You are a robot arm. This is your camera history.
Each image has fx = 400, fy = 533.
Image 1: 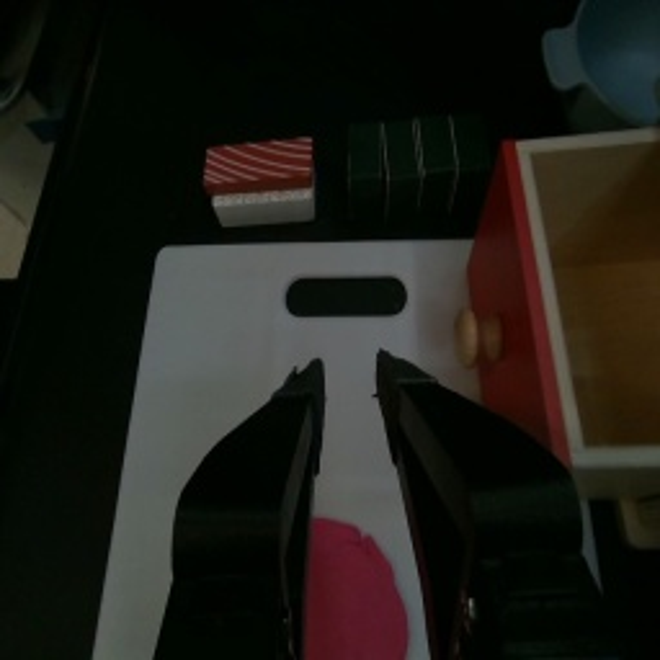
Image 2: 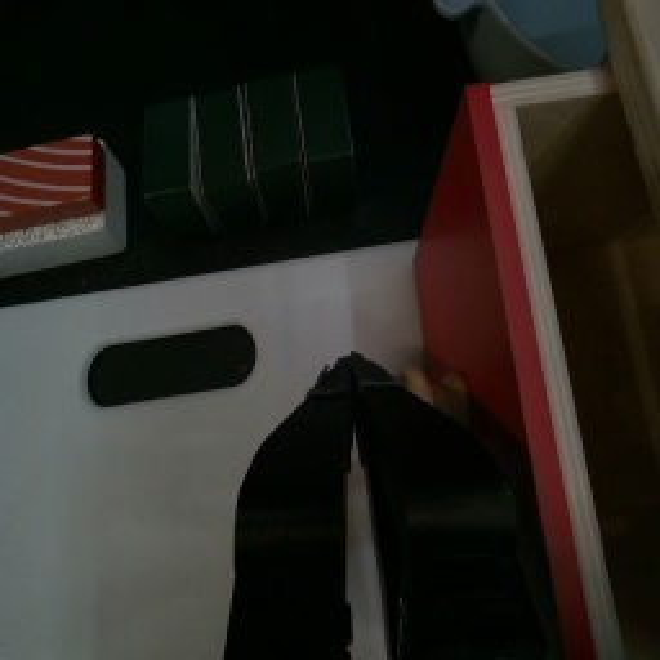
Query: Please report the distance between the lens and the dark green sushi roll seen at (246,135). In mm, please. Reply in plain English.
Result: 193 millimeters, roughly.
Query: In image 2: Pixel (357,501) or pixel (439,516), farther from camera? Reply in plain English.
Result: Farther: pixel (357,501)
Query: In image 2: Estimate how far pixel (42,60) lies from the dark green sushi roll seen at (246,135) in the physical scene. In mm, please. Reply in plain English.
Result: Close to 165 millimeters.
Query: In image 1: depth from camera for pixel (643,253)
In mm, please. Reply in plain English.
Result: Close to 261 millimeters.
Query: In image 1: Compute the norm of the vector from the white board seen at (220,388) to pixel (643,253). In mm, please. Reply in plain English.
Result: About 287 millimeters.
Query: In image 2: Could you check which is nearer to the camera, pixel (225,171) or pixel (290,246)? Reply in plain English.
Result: Going with pixel (225,171).
